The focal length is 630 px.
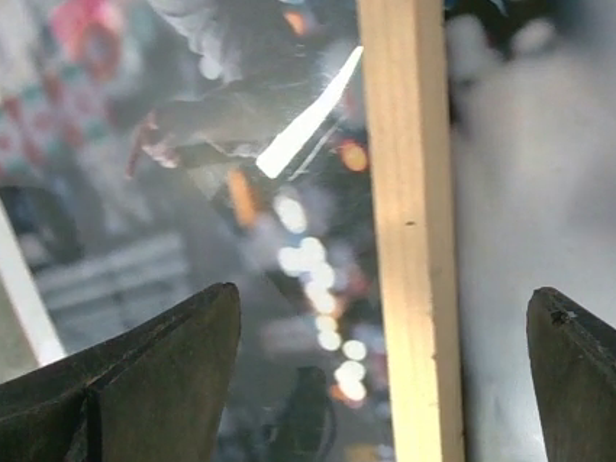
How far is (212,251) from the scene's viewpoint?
8.78 inches

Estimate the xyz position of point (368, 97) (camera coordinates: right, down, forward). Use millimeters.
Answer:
(16, -33, 156)

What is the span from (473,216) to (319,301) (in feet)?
0.199

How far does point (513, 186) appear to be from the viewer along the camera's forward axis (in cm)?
16.6

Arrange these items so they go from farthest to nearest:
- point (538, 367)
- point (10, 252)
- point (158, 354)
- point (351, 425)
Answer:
point (10, 252), point (351, 425), point (538, 367), point (158, 354)

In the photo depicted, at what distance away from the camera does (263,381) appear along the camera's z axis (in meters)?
0.228

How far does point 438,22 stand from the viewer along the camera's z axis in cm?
15.4

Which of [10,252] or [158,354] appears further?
[10,252]

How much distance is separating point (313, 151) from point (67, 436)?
12.7 centimetres

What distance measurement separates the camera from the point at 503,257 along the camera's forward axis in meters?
0.173

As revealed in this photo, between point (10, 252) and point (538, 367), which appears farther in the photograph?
point (10, 252)

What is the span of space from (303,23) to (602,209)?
99 mm

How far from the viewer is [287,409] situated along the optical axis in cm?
22.6

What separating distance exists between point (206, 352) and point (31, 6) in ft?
0.534

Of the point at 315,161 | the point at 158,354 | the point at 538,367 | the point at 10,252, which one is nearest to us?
the point at 158,354

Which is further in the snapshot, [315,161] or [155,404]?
[315,161]

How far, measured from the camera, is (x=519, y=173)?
0.539ft

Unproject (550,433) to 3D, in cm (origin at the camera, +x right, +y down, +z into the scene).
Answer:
(4.8, 4.0, 11.9)

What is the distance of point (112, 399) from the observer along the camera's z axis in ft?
0.297

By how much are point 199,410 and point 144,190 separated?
0.398 ft

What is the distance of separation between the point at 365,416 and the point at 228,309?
89mm

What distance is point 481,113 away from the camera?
0.540ft

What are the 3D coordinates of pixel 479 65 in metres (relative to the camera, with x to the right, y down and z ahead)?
(0.045, -0.044, 0.162)
